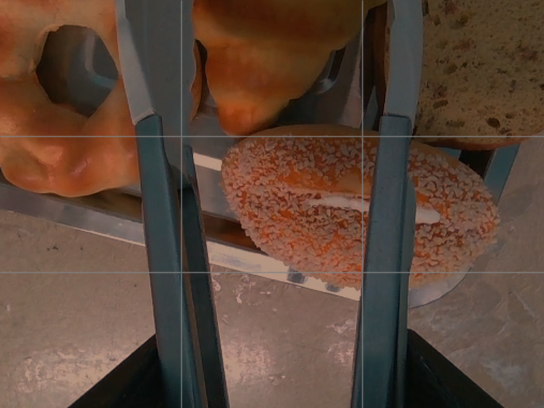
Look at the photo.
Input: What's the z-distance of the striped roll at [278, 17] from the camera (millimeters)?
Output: The striped roll at [278, 17] sits about 144 mm away.
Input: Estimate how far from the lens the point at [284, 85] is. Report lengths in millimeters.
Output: 159 mm or so.
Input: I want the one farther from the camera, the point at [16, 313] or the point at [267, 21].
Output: I think the point at [16, 313].
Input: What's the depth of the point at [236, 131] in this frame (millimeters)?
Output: 173 mm or so.
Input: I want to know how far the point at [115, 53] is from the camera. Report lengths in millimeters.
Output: 167 mm, roughly.
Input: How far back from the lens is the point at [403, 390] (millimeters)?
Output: The camera is 81 mm from the point at [403, 390].
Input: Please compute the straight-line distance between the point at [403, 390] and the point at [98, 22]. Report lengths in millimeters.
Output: Best guess: 163 mm.
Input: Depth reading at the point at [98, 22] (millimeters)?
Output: Approximately 163 mm.
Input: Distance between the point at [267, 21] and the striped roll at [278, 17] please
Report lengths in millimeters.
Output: 4 mm
